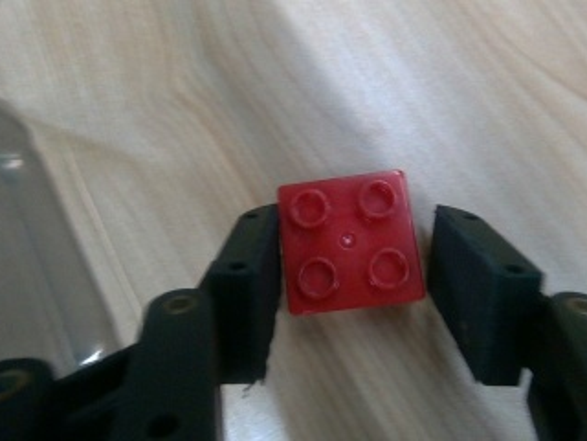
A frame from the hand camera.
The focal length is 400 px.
Along the viewing direction, how far away is the bin wall at pixel (11,212)?
128 millimeters
Find the depth of the red brick at pixel (349,241).
83 millimeters
Between point (279,335) and point (43,37), which is at greater depth?
point (43,37)
How far away does point (395,48) sit from the point where this was shot?
124 millimeters
how far is it the bin wall at pixel (11,212) to the red brick at pixel (349,241)
109 millimeters
please estimate depth for point (246,68)
129 millimeters
Find the depth of point (257,125).
124 millimeters
Looking at this photo, what's the depth of point (121,45)?
137 millimeters
